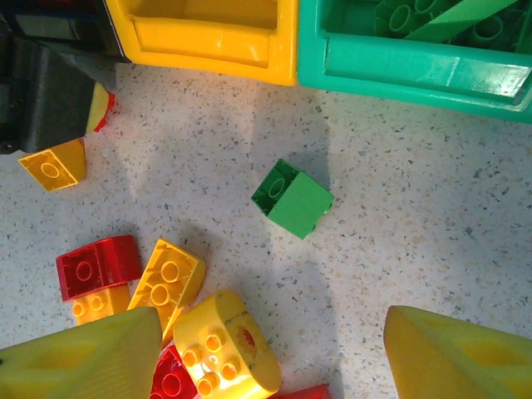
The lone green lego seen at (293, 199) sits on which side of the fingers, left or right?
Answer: Right.
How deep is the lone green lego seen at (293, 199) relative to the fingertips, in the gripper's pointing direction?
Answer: Roughly 9.1cm.
